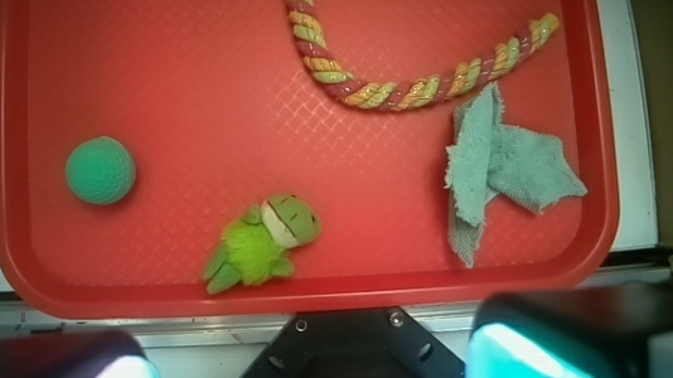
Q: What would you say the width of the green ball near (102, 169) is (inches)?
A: 1.6
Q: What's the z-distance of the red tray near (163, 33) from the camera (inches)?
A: 10.7
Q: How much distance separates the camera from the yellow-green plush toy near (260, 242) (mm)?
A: 239
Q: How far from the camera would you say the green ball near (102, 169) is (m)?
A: 0.239
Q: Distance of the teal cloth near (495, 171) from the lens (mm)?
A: 262
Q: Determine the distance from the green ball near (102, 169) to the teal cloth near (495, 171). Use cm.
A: 24.0
